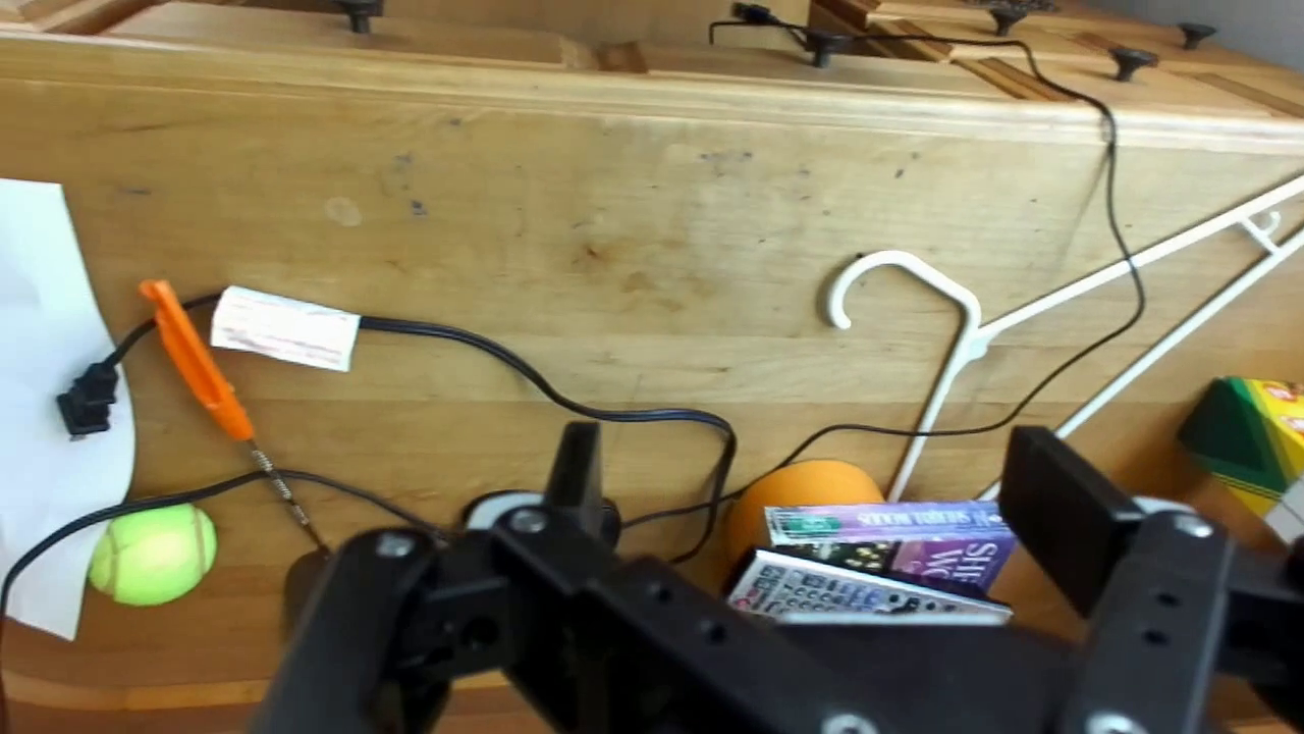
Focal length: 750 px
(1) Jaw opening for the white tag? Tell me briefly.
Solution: To grasp the white tag, the gripper must open about 1.2 inches.
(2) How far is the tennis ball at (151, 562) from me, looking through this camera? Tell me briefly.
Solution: The depth of the tennis ball at (151, 562) is 16.8 inches.
